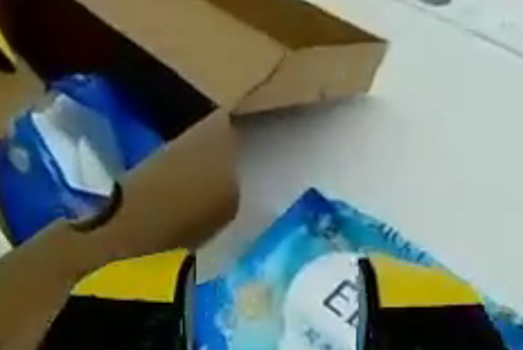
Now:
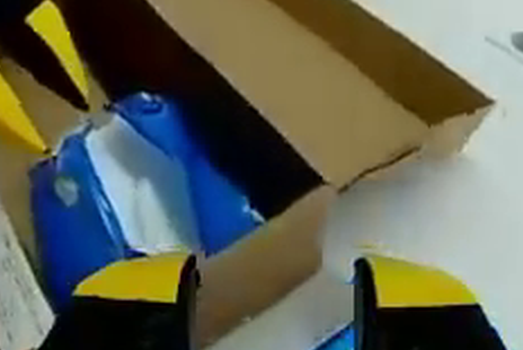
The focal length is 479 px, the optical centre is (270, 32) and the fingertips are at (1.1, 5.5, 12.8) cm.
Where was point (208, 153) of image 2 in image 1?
[132, 110]
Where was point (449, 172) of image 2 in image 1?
[358, 112]
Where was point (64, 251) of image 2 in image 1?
[19, 202]
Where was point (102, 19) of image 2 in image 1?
[39, 22]
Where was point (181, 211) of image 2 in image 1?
[112, 156]
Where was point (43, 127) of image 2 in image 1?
out of view
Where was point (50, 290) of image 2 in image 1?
[9, 230]
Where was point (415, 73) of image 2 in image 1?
[318, 31]
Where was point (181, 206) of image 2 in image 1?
[112, 153]
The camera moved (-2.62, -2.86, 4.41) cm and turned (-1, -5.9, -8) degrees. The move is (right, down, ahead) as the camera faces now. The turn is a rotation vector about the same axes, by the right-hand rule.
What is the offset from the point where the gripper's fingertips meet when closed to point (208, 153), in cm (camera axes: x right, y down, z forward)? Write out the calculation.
Same point in image 1: (132, 110)
Lens distortion: small
Without the rotation = (132, 110) rotated by (1, 5.9, 8) degrees = (176, 84)
Parallax in y = 84 - 153 = -69 px
Pixels from centre = 84 - 32 = 52 px
Depth = (focal length * move down - pixels from centre * move ahead) / parallax = (479 * (-2.86) - 52 * 4.41) / (-69) = (-1369.94 - 229.32) / (-69) = -1599.26 / (-69) = 23.2 cm
Right of the camera: about -3.1 cm
Down from the camera: about 6.0 cm
From the fingertips = (right, down, depth) - fingertips = (-3.1, 6.0, 23.2) - (1.1, 5.5, 12.8) = (-4.2, 0.5, 10.4) cm
Is that point where the fingertips would close? no
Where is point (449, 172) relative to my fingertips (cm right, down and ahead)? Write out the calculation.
Same point in image 1: (358, 112)
Lens distortion: too large to triangulate
Depth: about 29.2 cm
Right of the camera: about 11.8 cm
Down from the camera: about 9.2 cm
From the fingertips = (right, down, depth) - fingertips = (11.8, 9.2, 29.2) - (1.1, 5.5, 12.8) = (10.7, 3.7, 16.4) cm
Is that point where the fingertips would close? no
